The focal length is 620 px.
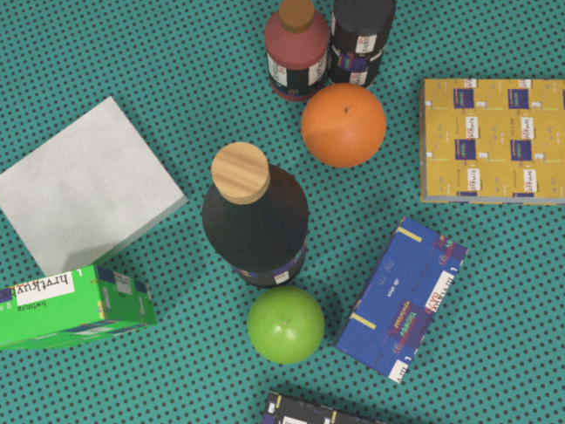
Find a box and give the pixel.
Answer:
[86,192]

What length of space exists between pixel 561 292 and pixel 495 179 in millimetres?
126

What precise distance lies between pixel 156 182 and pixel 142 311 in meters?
0.129

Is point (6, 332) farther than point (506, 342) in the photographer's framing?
No

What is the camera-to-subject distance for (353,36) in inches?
20.74

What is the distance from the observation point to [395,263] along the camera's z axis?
54.2 cm

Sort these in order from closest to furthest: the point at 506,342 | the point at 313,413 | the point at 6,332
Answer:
the point at 6,332 < the point at 313,413 < the point at 506,342

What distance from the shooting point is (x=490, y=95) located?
612 millimetres

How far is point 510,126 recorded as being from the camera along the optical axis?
1.985 ft

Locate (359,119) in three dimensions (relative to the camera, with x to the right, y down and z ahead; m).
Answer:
(0.070, -0.084, 0.566)

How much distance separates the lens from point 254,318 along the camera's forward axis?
55.1 cm

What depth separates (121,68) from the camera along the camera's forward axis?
2.174 ft

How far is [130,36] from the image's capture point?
0.670m

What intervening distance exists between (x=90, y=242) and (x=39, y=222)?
2.23 inches

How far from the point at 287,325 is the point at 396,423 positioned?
0.148 meters

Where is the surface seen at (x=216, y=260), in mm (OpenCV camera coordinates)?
(-66, 48, 618)

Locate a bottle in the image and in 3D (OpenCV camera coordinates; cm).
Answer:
(296, 49), at (1.3, -14.4, 54.8)

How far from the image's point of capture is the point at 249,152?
1.067 feet

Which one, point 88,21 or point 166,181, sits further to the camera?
point 88,21

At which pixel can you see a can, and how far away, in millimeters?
(359, 36), 524 millimeters
